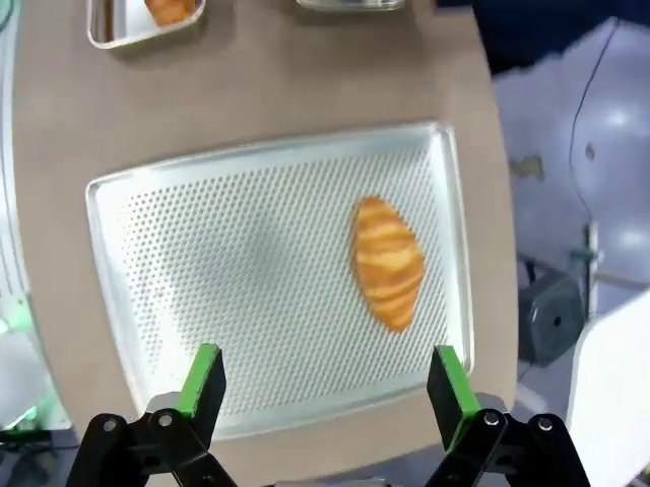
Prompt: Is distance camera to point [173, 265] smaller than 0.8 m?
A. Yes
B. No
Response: A.

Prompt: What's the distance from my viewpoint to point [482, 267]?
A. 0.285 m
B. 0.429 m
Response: B.

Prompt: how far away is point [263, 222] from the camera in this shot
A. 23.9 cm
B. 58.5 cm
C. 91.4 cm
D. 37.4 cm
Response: D.

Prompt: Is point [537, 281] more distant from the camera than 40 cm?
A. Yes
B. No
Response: A.

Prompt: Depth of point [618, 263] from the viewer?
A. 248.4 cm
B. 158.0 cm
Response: B.

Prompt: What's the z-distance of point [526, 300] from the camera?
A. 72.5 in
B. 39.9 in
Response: B.

